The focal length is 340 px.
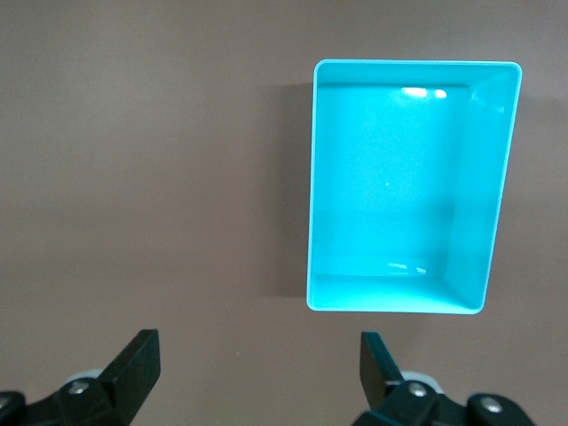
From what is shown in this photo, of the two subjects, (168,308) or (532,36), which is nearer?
(532,36)

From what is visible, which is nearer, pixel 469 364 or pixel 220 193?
pixel 220 193

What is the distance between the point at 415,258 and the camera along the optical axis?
0.552 metres

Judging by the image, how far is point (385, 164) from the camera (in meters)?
0.520

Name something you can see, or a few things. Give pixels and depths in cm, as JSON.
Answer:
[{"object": "bin", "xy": [407, 186], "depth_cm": 52.7}]

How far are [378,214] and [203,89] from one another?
0.325 m

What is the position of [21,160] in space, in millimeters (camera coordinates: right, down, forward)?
(-416, -85, 534)

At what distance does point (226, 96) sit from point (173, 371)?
19.08 inches

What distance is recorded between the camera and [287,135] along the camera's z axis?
0.515m

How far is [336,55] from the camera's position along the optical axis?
487mm

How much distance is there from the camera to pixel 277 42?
48.5 centimetres

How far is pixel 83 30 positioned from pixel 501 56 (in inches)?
23.50

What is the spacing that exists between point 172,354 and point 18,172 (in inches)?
15.45

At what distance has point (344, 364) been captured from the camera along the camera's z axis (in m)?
0.601

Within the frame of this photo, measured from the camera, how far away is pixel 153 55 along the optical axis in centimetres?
49.4

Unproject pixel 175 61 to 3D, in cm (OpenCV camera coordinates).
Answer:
(-16.1, -22.2, 49.5)

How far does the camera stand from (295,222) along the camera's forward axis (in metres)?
0.545
